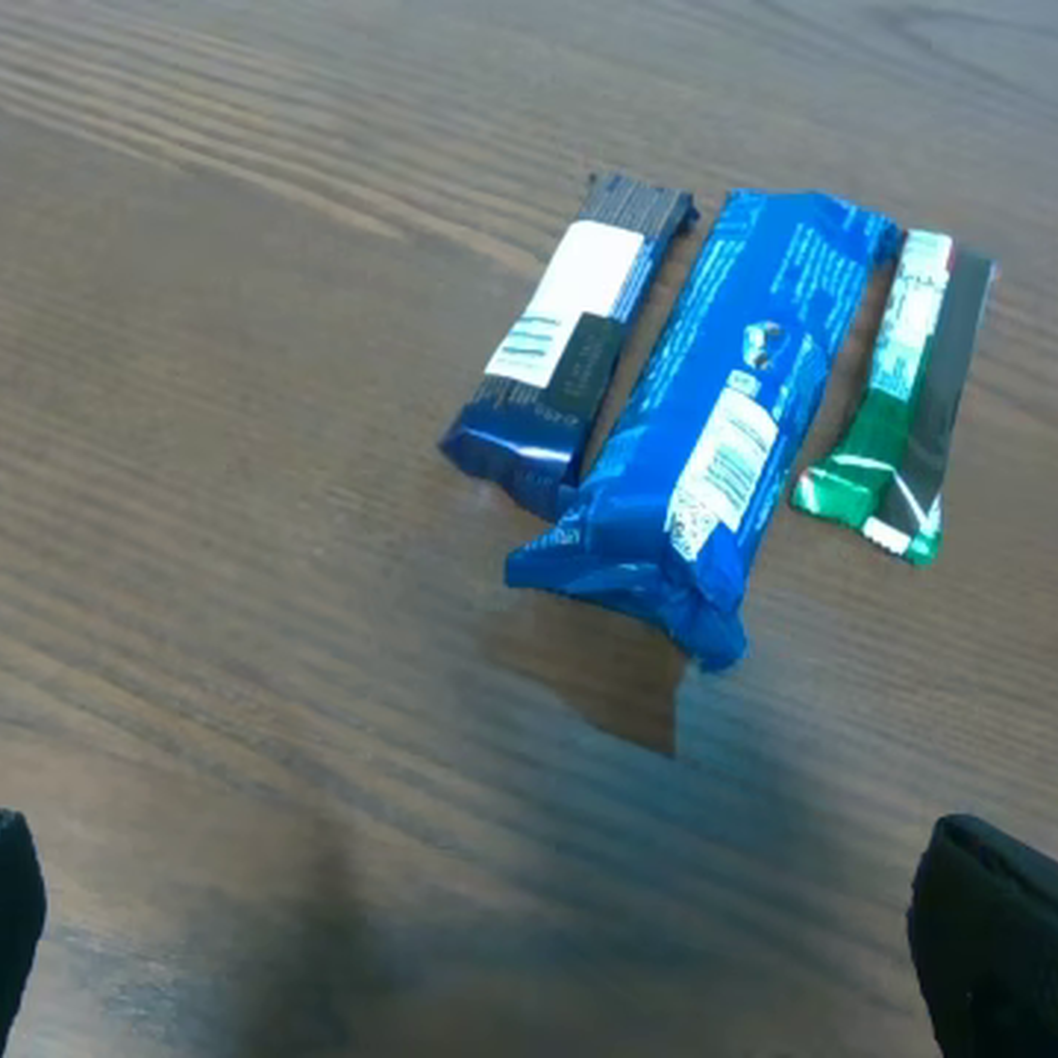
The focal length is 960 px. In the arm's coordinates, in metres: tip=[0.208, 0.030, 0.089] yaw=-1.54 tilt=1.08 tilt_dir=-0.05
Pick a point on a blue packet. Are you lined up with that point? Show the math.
Blue packet: pixel (648, 548)
Going straight down, the gripper lands at: (384, 1028)
Error right in the picture ~ 0.050 m
Error up in the picture ~ 0.090 m
Picture right, in the arm's axes = (cos(yaw), sin(yaw)) = (cos(-1.54), sin(-1.54)) = (0.031, -1.000)
Picture up, in the arm's axes = (-sin(yaw), cos(yaw)) = (1.000, 0.031)
Move = error right * picture right + error up * picture up = 0.050 * (0.031, -1.000) + 0.090 * (1.000, 0.031) = (0.092, -0.047) m
Target = tip + move = (0.208, 0.030) + (0.092, -0.047) = (0.300, -0.017) m
Length of the move = sqrt(0.092**2 + (-0.047)**2) = 0.103 m
Lined up (within 0.02 m)? 0.103 >= 0.02, so no
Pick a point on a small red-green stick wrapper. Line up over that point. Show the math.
Small red-green stick wrapper: pixel (844, 483)
Going straight down, the gripper lands at: (384, 1028)
Error right in the picture ~ 0.114 m
Error up in the picture ~ 0.130 m
Picture right, in the arm's axes = (cos(yaw), sin(yaw)) = (cos(-1.54), sin(-1.54)) = (0.031, -1.000)
Picture up, in the arm's axes = (-sin(yaw), cos(yaw)) = (1.000, 0.031)
Move = error right * picture right + error up * picture up = 0.114 * (0.031, -1.000) + 0.130 * (1.000, 0.031) = (0.134, -0.110) m
Target = tip + move = (0.208, 0.030) + (0.134, -0.110) = (0.342, -0.080) m
Length of the move = sqrt(0.134**2 + (-0.110)**2) = 0.173 m
Lined up to begin with (within 0.02 m)? 0.173 >= 0.02, so no
